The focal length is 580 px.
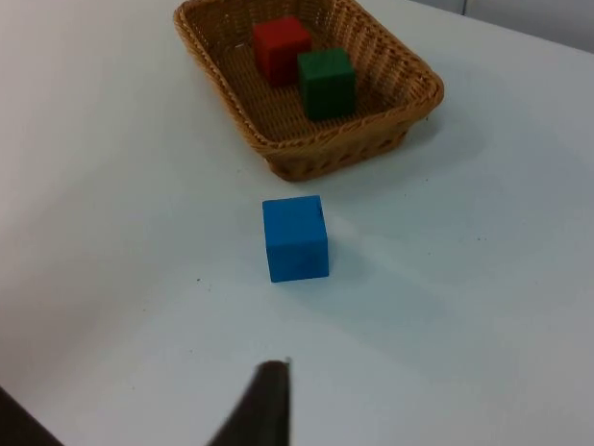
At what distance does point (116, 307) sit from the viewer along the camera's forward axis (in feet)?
1.56

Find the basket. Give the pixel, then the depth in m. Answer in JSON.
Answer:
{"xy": [308, 152], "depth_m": 0.508}

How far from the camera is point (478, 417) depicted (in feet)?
1.31

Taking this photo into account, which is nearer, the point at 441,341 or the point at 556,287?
the point at 441,341

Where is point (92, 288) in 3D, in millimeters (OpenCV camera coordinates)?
(-170, 55, 488)

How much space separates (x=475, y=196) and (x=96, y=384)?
0.36 metres

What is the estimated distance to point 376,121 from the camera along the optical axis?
0.52 metres

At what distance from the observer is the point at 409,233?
51.5 cm

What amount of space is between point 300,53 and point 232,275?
0.895 ft

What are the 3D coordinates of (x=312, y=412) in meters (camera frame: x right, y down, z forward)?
(0.011, 0.132, 0.405)

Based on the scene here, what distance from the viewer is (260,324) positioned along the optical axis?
0.46 metres

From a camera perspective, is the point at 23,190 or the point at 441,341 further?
the point at 23,190

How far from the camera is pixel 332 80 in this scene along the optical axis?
1.899 feet

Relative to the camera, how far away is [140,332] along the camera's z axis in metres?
0.46

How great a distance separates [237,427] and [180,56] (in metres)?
0.69

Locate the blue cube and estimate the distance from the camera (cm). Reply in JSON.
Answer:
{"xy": [295, 237], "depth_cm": 45.2}

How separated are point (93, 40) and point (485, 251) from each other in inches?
21.90

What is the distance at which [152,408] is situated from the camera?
16.25 inches
